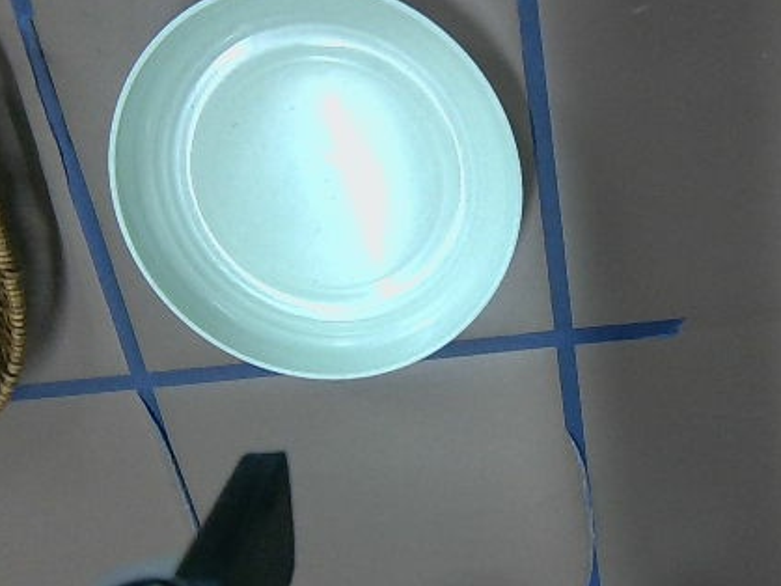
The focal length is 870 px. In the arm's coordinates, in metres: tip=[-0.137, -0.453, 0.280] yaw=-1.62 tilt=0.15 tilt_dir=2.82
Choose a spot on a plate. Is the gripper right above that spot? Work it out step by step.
Plate: at (317, 185)
Going straight down, the gripper lands at: (546, 140)
Offset right in the image ≈ -0.112 m
Offset up in the image ≈ -0.020 m
Image right, in the arm's axes = (cos(yaw), sin(yaw)) = (cos(-1.62), sin(-1.62)) = (-0.049, -0.999)
Image up, in the arm's axes = (-sin(yaw), cos(yaw)) = (0.999, -0.049)
Move = offset right · image right + offset up · image up = -0.112 · (-0.049, -0.999) + (-0.020) · (0.999, -0.049) = (-0.014, 0.113) m
Goal = tip + move = (-0.137, -0.453) + (-0.014, 0.113) = (-0.151, -0.340) m
Length of the move = √((-0.014)² + 0.113²) = 0.114 m
Lined up (within 0.02 m)? 0.114 ≥ 0.02, so no
